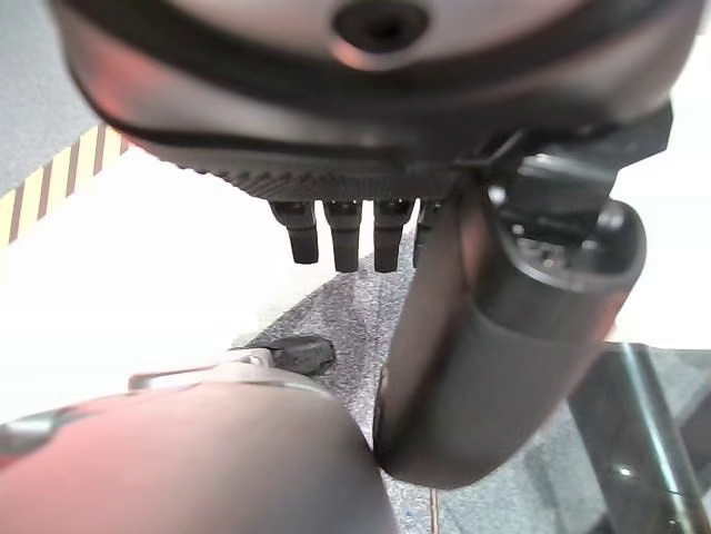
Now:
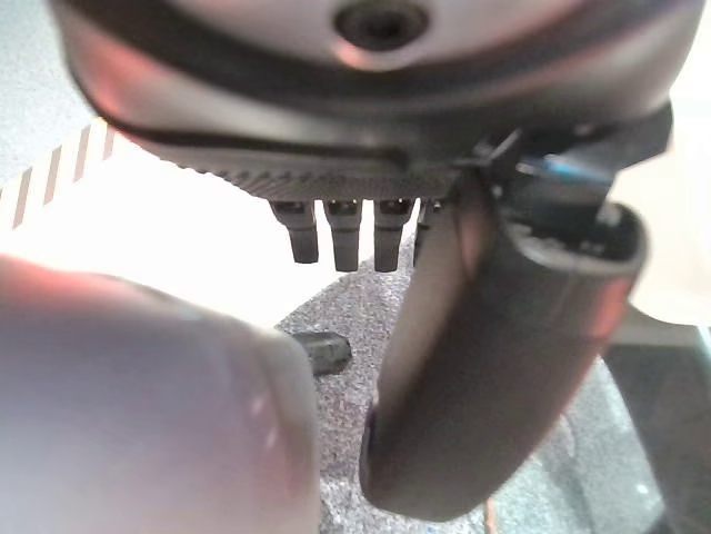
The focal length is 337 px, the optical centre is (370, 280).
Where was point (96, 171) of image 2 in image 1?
[87, 186]
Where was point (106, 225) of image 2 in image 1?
[99, 238]
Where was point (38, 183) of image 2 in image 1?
[31, 198]
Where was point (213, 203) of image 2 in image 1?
[201, 215]
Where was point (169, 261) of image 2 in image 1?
[161, 272]
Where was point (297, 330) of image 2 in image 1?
[283, 335]
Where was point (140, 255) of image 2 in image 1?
[133, 266]
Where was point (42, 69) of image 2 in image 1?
[30, 85]
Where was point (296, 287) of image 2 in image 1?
[282, 294]
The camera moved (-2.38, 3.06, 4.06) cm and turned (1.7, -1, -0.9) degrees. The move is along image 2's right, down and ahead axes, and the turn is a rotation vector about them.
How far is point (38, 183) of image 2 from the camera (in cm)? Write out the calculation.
Same point in image 1: (31, 198)
Lens distortion: small
Corrected for the turn = (31, 198) rotated by (-1.7, 1, 0.9) degrees = (46, 205)
Parallax in y = 205 - 183 = 22 px
Pixels from centre = 205 - 280 = -75 px
Depth = (focal length * move down - pixels from centre * move ahead) / parallax = (337 * 3.06 - (-75) * 4.06) / 22 = (1031.22 - (-304.5)) / 22 = 1335.72 / 22 = 60.7 cm
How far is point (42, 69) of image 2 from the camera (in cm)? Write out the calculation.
Same point in image 1: (30, 85)
Lens distortion: small
Corrected for the turn = (30, 85) rotated by (-1.7, 1, 0.9) degrees = (50, 96)
Parallax in y = 96 - 69 = 27 px
Pixels from centre = 96 - 280 = -184 px
Depth = (focal length * move down - pixels from centre * move ahead) / parallax = (337 * 3.06 - (-184) * 4.06) / 27 = (1031.22 - (-747.04)) / 27 = 1778.26 / 27 = 65.9 cm
